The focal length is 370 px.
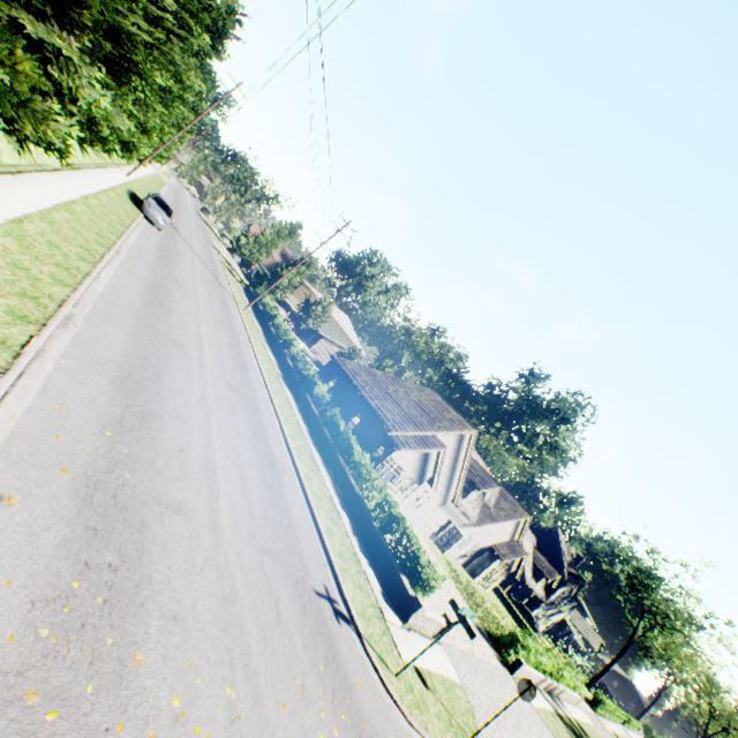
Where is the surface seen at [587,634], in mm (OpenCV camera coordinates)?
(40121, 48801, 67750)

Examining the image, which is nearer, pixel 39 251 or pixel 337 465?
pixel 39 251

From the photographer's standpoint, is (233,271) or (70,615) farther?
(233,271)

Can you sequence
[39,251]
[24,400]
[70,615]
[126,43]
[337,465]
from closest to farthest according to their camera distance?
[70,615] < [24,400] < [39,251] < [126,43] < [337,465]

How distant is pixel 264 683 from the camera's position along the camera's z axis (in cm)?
583

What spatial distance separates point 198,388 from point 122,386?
3570 mm

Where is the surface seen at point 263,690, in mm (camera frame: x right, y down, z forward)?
(-1635, 4977, 5719)

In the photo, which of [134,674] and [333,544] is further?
[333,544]

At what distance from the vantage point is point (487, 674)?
53.5 feet

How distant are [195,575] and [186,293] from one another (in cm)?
1645

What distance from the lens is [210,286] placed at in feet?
87.5

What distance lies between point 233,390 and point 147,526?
8923 mm

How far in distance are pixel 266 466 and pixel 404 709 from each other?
721 cm

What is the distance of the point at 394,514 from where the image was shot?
15.6m

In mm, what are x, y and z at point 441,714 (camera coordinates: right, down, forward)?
(1926, 9228, 9859)

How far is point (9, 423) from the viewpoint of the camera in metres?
5.34

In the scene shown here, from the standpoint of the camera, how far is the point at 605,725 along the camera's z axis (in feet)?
128

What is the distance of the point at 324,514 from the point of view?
43.0 feet

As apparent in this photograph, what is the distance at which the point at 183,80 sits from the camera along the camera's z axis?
20.8 metres

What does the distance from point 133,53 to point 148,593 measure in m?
16.0

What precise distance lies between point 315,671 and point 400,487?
16663 mm

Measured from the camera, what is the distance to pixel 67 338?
7941 mm

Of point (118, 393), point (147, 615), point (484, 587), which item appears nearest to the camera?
point (147, 615)
